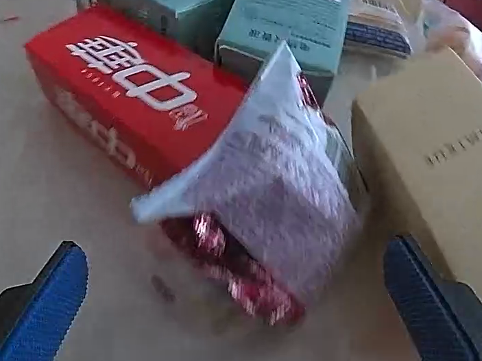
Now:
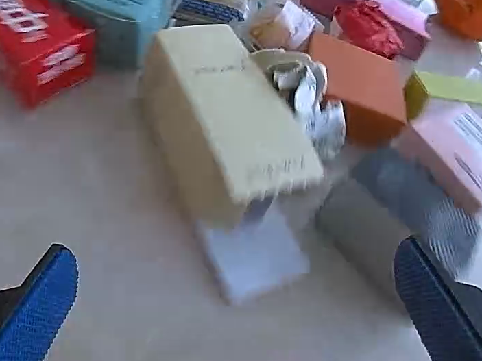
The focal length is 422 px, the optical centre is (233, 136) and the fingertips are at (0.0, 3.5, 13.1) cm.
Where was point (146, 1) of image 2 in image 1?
[332, 40]
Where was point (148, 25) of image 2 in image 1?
[338, 76]
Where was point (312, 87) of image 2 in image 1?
out of view
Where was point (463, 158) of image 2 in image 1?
out of view
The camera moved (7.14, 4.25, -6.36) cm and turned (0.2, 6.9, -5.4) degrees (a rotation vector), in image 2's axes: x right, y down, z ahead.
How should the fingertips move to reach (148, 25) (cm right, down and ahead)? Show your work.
Match in image 1: (338, 76)
Lens distortion: small
With the camera's turn undone = (338, 76) rotated by (-0.2, -6.9, 5.4) degrees = (290, 86)
Shift in x = 290 - 148 = 142 px
Pixels from centre = 290 - 233 = 57 px
Depth = (focal length * move right - pixels from centre * move ahead) / shift = (422 * 7.14 - 57 * (-6.36)) / 142 = (3013.08 - (-362.52)) / 142 = 3375.6 / 142 = 23.8 cm
Right of the camera ≈ -5.0 cm
Down from the camera ≈ -6.5 cm
Offset = (right, down, depth) - fingertips = (-5.0, -6.5, 23.8) - (0.0, 3.5, 13.1) = (-5.0, -10.0, 10.7) cm
Between the fingers? no
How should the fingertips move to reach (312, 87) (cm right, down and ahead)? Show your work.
Match in image 1: out of view, so can't triangulate
Depth by eye ≈ 20.0 cm
Right of the camera = (x - centre x) * depth / focal length = (312 - 233) * 20.0 / 422 = 3.7 cm
Down from the camera = (y - centre y) * depth / focal length = (87 - 136) * 20.0 / 422 = -2.3 cm
Offset = (right, down, depth) - fingertips = (3.7, -2.3, 20.0) - (0.0, 3.5, 13.1) = (3.7, -5.8, 6.9) cm
Between the fingers? no
